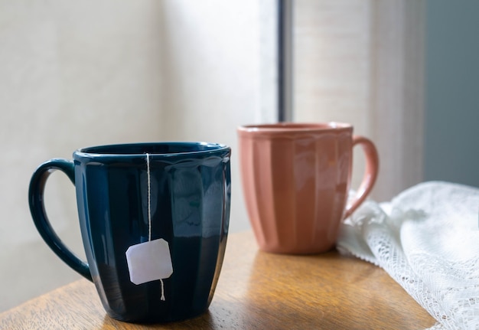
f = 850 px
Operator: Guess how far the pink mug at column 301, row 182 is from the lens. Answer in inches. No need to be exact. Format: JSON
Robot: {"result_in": 25}
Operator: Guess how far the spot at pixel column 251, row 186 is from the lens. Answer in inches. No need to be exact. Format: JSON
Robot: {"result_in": 25}
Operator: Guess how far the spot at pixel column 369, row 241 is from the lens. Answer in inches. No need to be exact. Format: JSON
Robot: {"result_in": 25}
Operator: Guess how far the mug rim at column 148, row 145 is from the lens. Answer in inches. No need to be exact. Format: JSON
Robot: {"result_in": 21}
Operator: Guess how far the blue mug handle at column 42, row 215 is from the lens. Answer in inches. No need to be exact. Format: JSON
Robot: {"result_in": 21}
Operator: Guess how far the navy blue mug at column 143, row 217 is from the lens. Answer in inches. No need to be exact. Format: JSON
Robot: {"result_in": 19}
